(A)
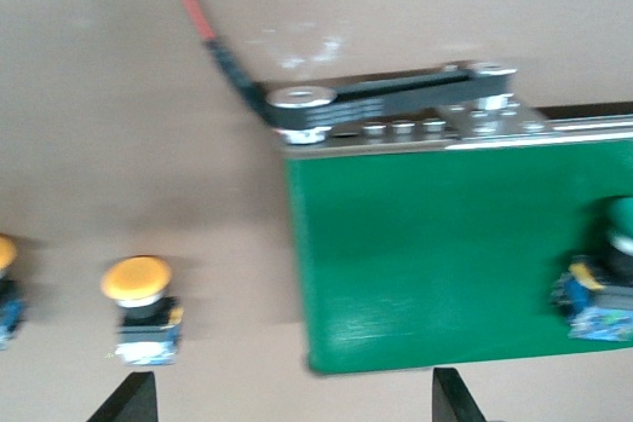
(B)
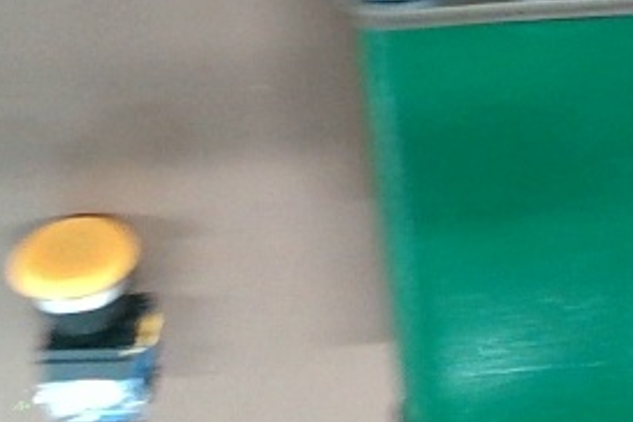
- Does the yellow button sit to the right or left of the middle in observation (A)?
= left
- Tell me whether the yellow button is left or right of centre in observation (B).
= left
